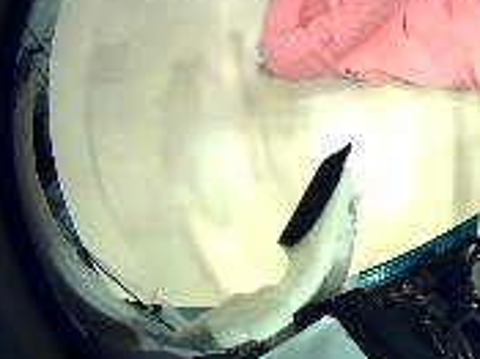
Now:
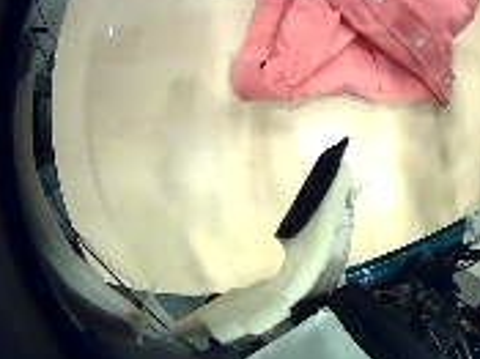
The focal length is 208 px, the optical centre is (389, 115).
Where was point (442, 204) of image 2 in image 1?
[456, 201]
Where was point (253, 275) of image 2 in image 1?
[261, 276]
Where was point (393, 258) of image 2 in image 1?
[407, 256]
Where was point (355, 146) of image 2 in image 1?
[364, 145]
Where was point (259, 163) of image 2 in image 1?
[260, 169]
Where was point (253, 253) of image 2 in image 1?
[261, 261]
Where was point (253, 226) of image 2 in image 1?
[259, 234]
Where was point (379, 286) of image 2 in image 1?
[392, 285]
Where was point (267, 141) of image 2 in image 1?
[268, 145]
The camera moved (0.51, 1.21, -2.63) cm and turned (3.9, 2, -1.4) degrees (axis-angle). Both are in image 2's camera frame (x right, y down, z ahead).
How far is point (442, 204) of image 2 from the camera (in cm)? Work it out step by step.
In image 1: (456, 201)
Lens distortion: too large to triangulate
Estimated depth ~ 37.4 cm
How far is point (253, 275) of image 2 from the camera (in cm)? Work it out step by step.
In image 1: (261, 276)
Lens distortion: too large to triangulate
Estimated depth ~ 20.5 cm
